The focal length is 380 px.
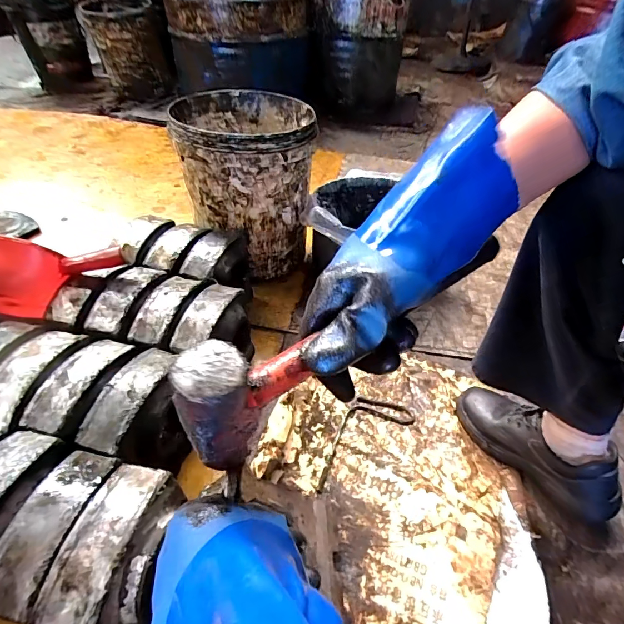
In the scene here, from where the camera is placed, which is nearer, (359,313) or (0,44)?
(359,313)

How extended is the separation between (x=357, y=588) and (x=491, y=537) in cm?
19.9

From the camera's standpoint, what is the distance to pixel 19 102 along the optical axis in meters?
1.672

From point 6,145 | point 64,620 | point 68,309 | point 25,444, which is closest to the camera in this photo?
point 64,620

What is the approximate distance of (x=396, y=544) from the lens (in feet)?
1.727

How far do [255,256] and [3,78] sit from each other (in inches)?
73.72

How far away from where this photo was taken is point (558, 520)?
0.551m

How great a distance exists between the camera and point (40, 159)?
127.0 cm

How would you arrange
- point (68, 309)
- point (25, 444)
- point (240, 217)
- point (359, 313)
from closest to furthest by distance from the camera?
point (359, 313) < point (25, 444) < point (68, 309) < point (240, 217)

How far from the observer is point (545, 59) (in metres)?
1.667

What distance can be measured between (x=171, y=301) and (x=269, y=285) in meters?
0.312

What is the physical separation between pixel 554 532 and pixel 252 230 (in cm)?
74.9

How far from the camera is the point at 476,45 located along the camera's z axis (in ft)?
6.432

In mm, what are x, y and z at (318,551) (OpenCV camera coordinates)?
(9, 294, 461)

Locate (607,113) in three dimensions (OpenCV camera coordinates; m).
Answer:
(0.203, -0.136, 0.259)

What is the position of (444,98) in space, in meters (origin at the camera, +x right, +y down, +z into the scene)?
(0.558, -0.890, 1.615)

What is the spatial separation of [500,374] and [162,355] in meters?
0.470

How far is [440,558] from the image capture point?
51.0cm

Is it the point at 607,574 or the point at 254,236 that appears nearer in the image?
the point at 607,574

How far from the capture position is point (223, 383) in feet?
0.677

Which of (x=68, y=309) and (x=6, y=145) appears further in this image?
(x=6, y=145)

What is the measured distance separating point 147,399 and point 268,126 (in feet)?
2.271

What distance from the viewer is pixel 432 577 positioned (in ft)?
1.619
